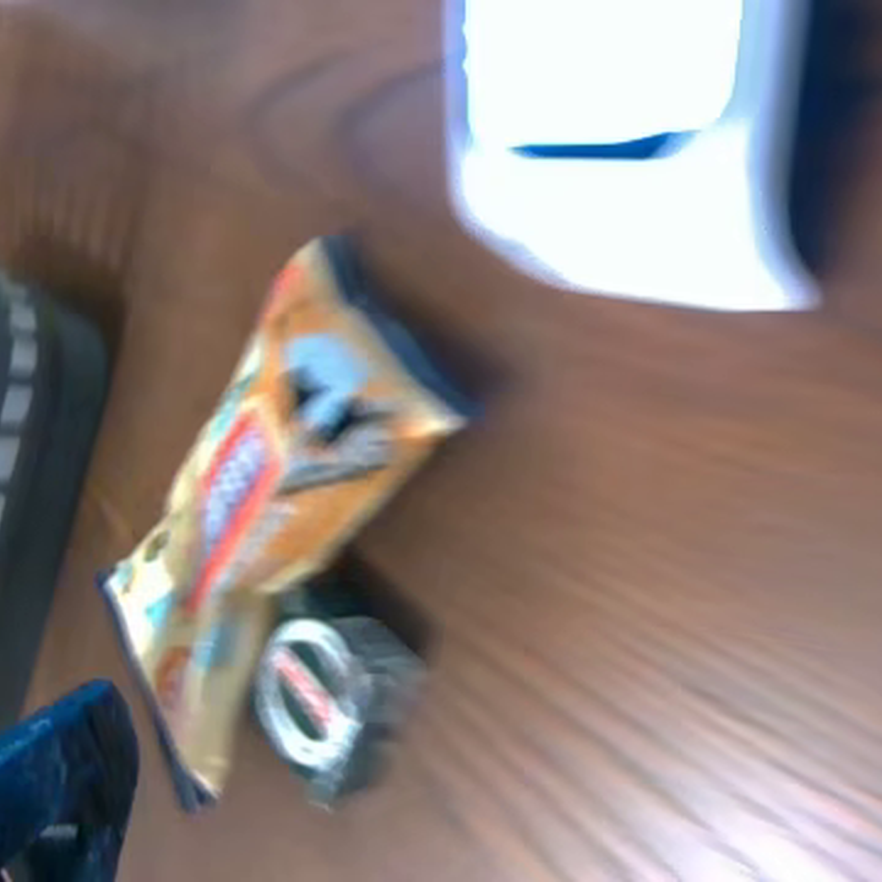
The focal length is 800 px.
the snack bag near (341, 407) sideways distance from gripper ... 6.4 cm left
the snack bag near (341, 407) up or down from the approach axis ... down
